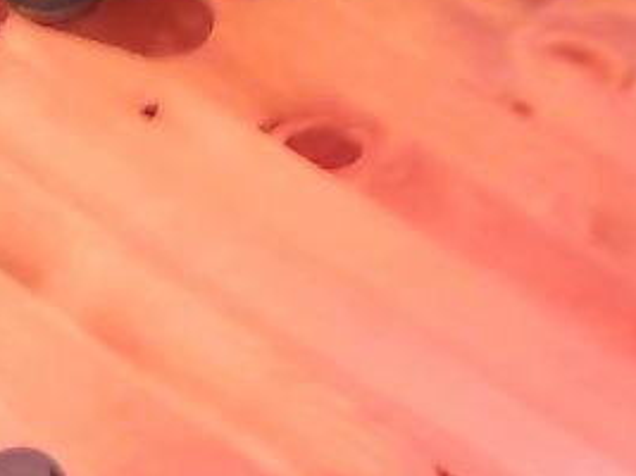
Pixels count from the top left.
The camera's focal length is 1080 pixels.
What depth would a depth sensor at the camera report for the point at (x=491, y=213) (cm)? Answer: 52.0 centimeters.
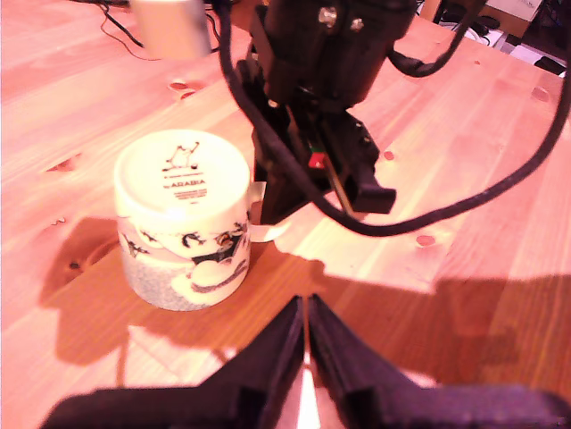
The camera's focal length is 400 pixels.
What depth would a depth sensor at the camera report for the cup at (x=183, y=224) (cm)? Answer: 19.8 centimeters.
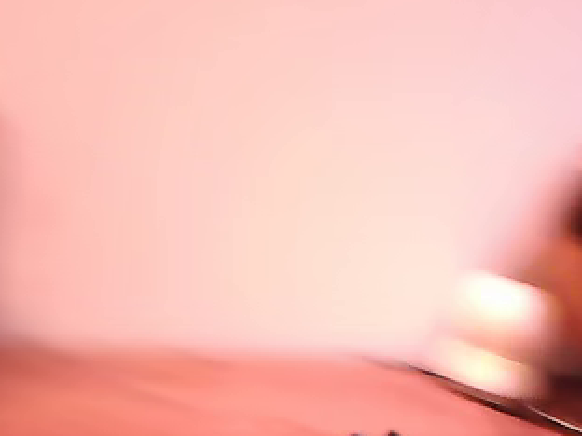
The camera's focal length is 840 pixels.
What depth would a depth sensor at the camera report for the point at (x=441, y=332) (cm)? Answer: 73.1 centimeters.
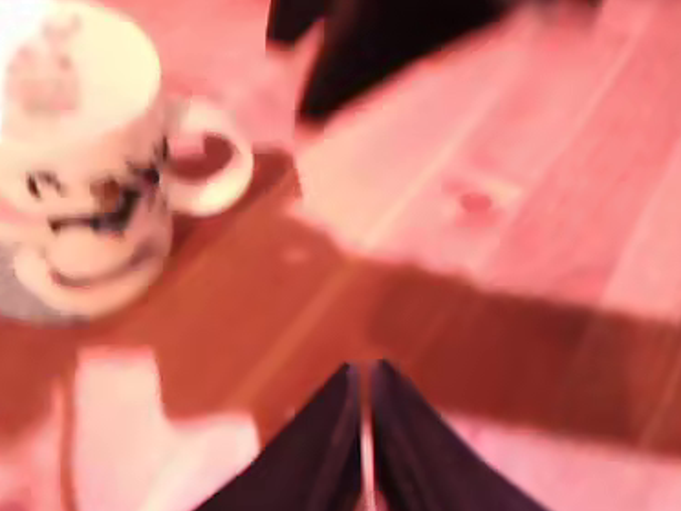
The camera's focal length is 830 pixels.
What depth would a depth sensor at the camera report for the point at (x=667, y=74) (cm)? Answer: 45.5 centimeters.
